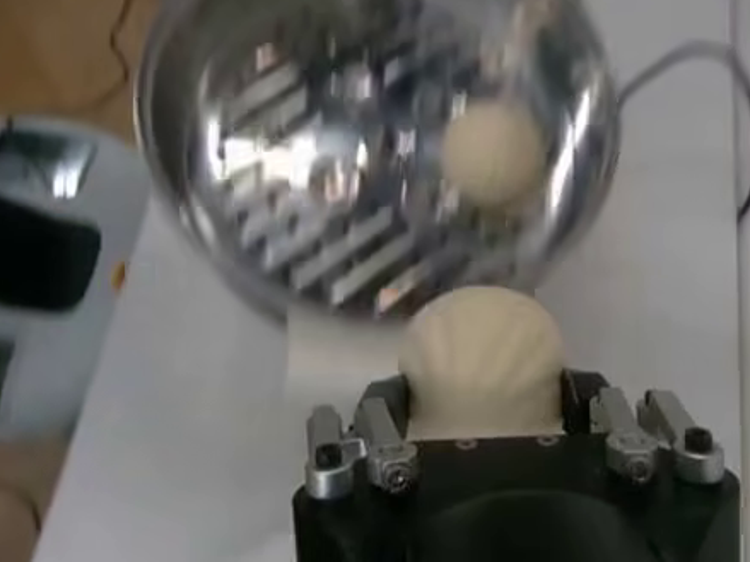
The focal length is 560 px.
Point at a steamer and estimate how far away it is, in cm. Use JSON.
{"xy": [376, 139], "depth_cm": 41.2}
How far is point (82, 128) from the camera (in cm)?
108.6
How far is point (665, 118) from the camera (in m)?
0.637
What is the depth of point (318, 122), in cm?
40.8
